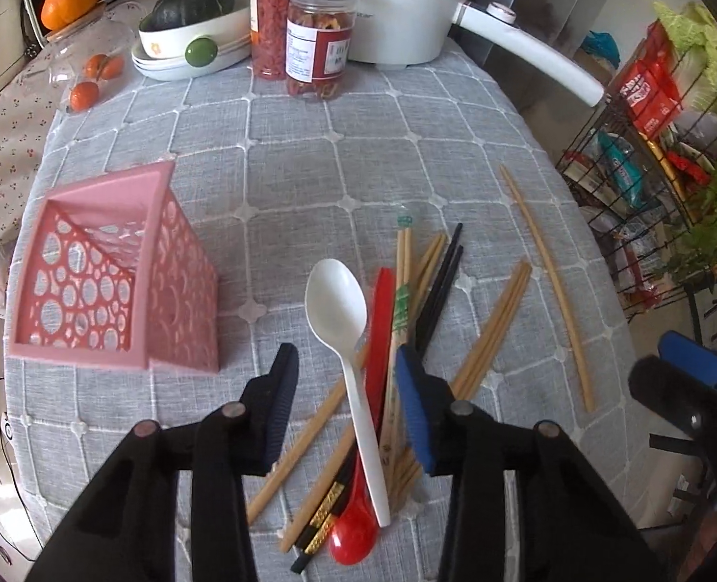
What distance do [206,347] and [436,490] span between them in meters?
0.158

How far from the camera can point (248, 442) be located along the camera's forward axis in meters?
0.070

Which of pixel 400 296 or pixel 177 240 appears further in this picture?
pixel 400 296

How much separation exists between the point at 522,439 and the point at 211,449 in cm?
8.3

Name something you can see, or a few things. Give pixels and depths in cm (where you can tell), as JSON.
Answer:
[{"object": "green squash", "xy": [190, 18]}, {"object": "grey checked tablecloth", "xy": [339, 164], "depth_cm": 21.9}, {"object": "pink perforated holder", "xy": [113, 282], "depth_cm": 13.6}, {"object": "white plastic spoon", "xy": [345, 331], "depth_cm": 17.7}, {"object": "red spoon", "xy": [359, 518], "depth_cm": 13.0}]

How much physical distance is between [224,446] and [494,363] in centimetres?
17.6

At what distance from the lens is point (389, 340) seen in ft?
0.566

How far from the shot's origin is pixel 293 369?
10.9cm

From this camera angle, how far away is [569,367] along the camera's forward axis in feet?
0.630

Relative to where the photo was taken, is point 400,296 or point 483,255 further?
point 483,255

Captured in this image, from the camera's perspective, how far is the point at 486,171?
24.5cm

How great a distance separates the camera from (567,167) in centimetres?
35.7

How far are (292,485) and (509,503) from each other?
0.146m

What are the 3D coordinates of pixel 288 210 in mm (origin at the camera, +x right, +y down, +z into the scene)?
(-48, -55, 199)

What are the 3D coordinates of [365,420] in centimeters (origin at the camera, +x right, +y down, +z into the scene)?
(0.4, 6.7, 14.7)

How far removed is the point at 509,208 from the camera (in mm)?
235

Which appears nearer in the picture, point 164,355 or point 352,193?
point 164,355

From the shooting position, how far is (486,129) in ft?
0.874
